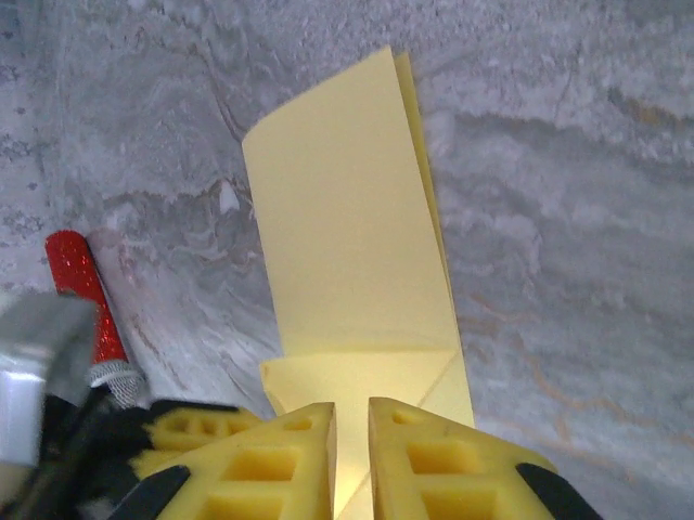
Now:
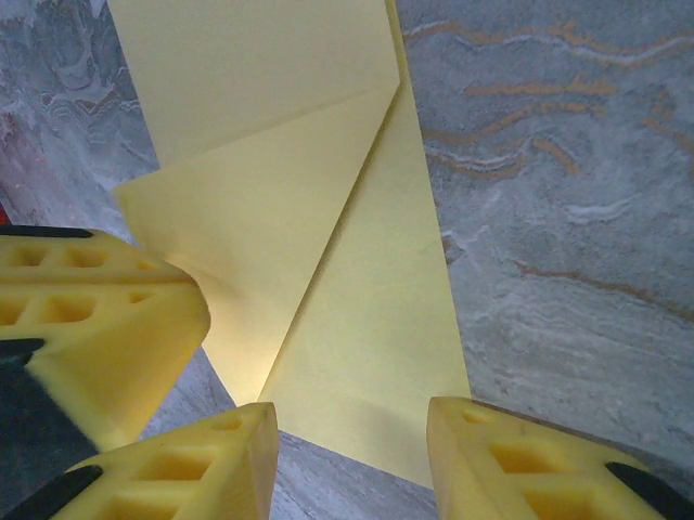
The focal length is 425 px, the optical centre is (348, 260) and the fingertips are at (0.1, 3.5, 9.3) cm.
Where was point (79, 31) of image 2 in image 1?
[208, 217]
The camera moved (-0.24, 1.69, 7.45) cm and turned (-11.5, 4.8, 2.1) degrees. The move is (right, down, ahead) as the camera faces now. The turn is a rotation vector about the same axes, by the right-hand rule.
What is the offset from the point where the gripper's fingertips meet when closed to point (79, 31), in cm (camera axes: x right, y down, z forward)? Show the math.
Same point in image 1: (208, 217)
Lens distortion: small
Without the rotation = (208, 217) rotated by (11.5, -4.8, -2.1) degrees = (157, 131)
Shift in y = 131 - 31 = 100 px
Pixels from centre = 131 - 260 = -129 px
Depth = (focal length * move down - pixels from centre * move ahead) / shift = (425 * 1.69 - (-129) * 7.45) / 100 = (718.25 - (-961.05)) / 100 = 1679.3 / 100 = 16.8 cm
Right of the camera: about -10.8 cm
Down from the camera: about -9.2 cm
Offset = (right, down, depth) - fingertips = (-10.8, -9.2, 16.8) - (0.1, 3.5, 9.3) = (-10.9, -12.7, 7.5) cm
Between the fingers? no
